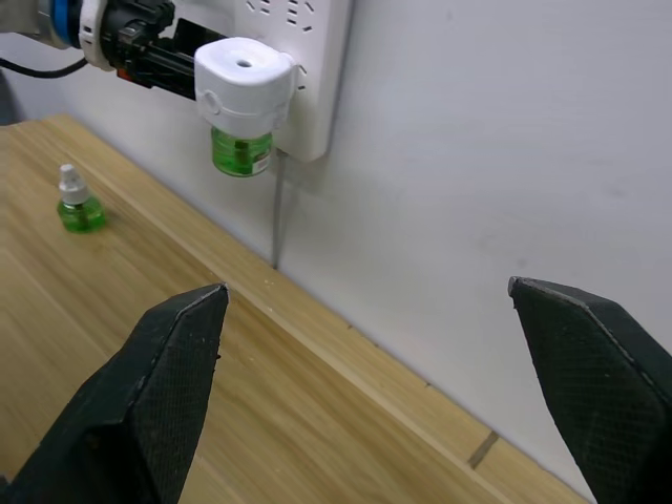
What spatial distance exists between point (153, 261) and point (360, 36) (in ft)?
1.110

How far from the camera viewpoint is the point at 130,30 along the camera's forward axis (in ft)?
0.872

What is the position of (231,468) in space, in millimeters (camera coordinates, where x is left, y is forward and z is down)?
(85, 327, 172)

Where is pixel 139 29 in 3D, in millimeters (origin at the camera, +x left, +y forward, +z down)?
(132, 268, -150)

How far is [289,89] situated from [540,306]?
0.753ft

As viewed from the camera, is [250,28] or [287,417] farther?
[287,417]

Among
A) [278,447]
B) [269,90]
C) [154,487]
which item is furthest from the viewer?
[278,447]

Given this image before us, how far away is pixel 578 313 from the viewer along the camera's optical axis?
75 millimetres

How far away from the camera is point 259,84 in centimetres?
23.9

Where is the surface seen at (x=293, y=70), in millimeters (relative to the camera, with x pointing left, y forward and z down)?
(29, 270, -122)

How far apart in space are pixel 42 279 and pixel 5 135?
33.4 centimetres

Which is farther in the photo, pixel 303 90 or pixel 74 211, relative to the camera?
pixel 74 211

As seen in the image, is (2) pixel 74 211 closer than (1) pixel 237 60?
No

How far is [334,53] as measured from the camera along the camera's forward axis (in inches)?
10.90

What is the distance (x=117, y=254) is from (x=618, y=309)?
19.99 inches

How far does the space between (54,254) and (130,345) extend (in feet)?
1.607

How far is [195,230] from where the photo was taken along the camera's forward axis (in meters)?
0.518

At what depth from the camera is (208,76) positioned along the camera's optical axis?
23.7cm

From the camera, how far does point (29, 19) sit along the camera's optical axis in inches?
11.03

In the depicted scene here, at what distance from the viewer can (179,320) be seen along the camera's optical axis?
7.5cm

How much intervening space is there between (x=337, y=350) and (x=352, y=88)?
0.825ft

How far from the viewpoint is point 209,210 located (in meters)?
0.535

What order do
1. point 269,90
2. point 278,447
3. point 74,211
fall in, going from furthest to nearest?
point 74,211
point 278,447
point 269,90
